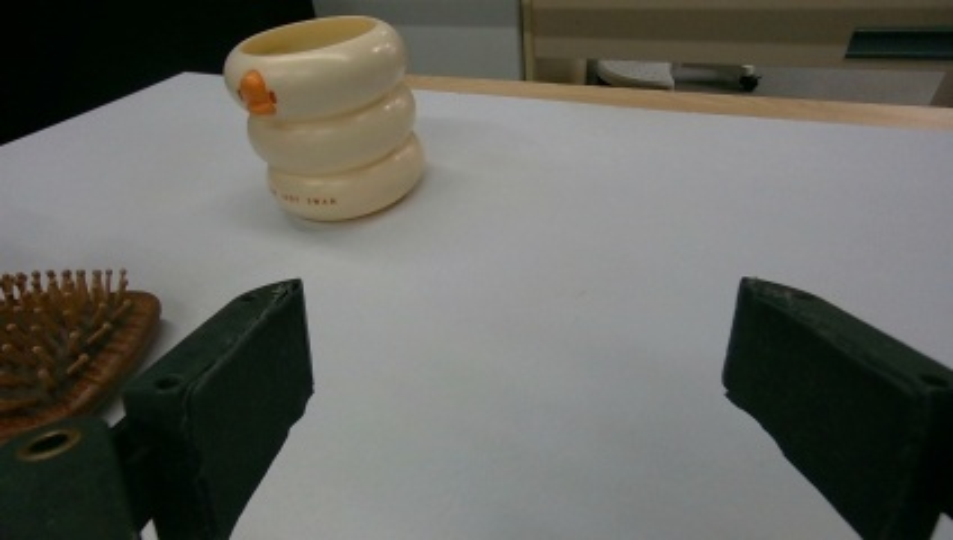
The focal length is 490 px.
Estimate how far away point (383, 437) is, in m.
0.183
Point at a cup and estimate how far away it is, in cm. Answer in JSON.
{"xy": [327, 111], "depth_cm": 25.8}
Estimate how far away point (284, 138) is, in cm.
26.5
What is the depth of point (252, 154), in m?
0.402
